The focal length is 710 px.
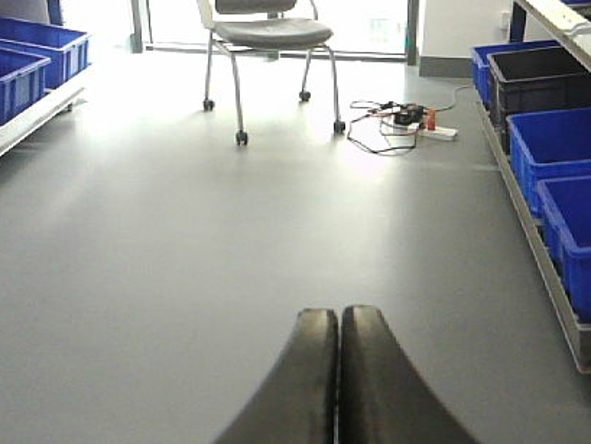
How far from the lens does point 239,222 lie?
92.24 inches

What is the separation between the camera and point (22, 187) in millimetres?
2572

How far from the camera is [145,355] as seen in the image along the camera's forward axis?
5.651 feet

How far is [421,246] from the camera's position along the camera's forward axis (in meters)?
2.178

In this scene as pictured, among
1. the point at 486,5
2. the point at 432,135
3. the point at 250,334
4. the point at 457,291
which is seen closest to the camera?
the point at 250,334

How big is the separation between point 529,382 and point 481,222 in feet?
2.662

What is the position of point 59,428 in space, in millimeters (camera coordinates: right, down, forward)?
(-473, 416, 1506)

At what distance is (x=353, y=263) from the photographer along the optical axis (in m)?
2.089

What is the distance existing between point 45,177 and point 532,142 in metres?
1.709

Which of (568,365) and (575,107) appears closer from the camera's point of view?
(568,365)

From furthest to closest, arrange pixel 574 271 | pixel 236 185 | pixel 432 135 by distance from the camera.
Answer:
pixel 432 135, pixel 236 185, pixel 574 271

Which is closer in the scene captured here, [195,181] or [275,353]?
[275,353]

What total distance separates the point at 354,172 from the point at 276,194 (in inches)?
13.68

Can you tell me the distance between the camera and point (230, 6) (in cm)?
319.2

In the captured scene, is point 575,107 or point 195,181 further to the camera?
point 195,181

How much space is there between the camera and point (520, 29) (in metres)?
2.846

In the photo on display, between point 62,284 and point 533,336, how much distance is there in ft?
4.099

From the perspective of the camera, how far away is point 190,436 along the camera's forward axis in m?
1.479

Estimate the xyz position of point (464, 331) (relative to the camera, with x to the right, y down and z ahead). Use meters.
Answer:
(0.422, 0.274, 1.776)

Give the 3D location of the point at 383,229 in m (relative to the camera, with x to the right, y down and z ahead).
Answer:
(0.283, 0.023, 2.280)

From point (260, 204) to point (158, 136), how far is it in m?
0.798

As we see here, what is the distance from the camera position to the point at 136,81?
3.776m

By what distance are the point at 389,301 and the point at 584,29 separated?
85.5 cm
